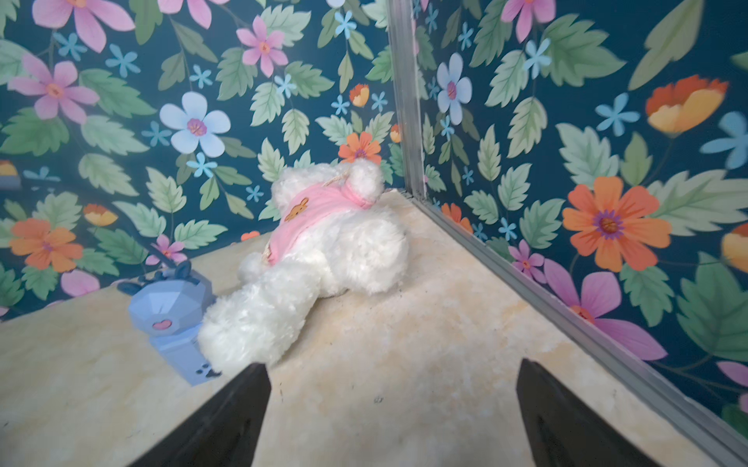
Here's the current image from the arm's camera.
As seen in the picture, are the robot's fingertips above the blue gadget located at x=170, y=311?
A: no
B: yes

A

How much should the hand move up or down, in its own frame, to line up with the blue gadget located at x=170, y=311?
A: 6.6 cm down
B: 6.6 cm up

A

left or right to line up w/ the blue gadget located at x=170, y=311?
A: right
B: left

B

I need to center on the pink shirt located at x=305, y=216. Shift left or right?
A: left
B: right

A

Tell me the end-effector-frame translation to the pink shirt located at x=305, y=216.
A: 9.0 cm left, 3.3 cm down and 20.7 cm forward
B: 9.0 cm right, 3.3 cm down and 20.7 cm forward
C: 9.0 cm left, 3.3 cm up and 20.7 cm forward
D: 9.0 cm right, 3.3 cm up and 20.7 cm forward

A

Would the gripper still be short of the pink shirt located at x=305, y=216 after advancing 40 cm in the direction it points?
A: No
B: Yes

A

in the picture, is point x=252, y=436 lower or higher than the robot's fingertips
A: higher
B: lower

B

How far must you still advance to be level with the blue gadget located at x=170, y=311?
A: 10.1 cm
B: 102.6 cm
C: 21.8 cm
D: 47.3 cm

A

